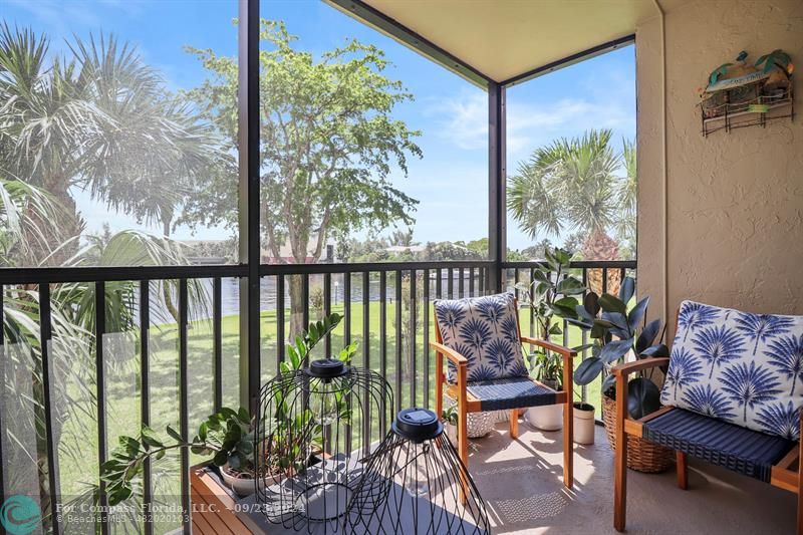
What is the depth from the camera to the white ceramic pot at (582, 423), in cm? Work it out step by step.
Edge pixels: (584, 402), (584, 445)
Actual size parallel to the image plane ≈ 26.3 cm
Size in the image = 445 − 402 = 43 px
Focal length ≈ 420 px
Depth = focal length × actual size ÷ size in the image = 420 × 26.3 ÷ 43 = 256.9 cm
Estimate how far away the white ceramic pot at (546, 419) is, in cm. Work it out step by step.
Edge pixels: (526, 417), (563, 417)
Actual size parallel to the image plane ≈ 24.5 cm
Size in the image = 563 − 526 = 37 px
Depth = focal length × actual size ÷ size in the image = 420 × 24.5 ÷ 37 = 278.1 cm
